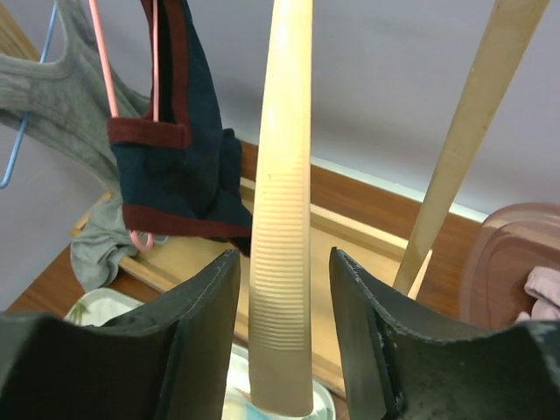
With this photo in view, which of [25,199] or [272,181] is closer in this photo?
[272,181]

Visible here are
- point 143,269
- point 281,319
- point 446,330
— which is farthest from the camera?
point 143,269

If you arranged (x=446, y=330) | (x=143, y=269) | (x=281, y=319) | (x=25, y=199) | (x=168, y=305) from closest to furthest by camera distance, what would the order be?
(x=446, y=330) < (x=168, y=305) < (x=281, y=319) < (x=143, y=269) < (x=25, y=199)

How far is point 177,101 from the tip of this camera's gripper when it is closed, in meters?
0.26

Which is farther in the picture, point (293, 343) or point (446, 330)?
point (293, 343)

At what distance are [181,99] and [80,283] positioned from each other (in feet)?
1.30

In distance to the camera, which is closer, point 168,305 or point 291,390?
point 168,305

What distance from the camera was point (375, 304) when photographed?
0.09m

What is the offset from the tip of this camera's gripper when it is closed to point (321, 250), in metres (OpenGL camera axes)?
(0.060, -0.042, -0.433)

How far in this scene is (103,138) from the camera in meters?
0.40

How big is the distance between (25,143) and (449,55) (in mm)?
660

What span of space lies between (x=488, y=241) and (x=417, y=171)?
0.20m

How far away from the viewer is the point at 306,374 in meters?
0.13

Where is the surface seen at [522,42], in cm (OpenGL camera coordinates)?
(9.0, 6.6, -12.9)

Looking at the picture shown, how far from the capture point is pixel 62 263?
0.63m

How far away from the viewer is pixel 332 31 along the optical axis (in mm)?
499

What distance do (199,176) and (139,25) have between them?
511mm

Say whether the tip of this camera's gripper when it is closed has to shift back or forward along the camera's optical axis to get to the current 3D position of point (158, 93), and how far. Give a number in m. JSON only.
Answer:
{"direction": "forward", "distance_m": 0.171}

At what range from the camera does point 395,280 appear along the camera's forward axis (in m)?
0.34

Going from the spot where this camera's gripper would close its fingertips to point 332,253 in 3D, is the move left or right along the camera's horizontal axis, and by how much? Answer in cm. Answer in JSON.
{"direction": "right", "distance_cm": 2.0}

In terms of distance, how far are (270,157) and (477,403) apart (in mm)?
114

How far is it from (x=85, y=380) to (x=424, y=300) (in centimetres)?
54.7

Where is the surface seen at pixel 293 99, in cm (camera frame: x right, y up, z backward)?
(0.3, 4.9, -14.5)

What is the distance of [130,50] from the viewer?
2.169 ft

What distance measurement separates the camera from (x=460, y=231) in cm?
58.1

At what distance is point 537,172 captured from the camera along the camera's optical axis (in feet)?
1.64

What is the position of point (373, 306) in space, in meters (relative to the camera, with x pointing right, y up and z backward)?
(0.021, -0.022, -0.084)
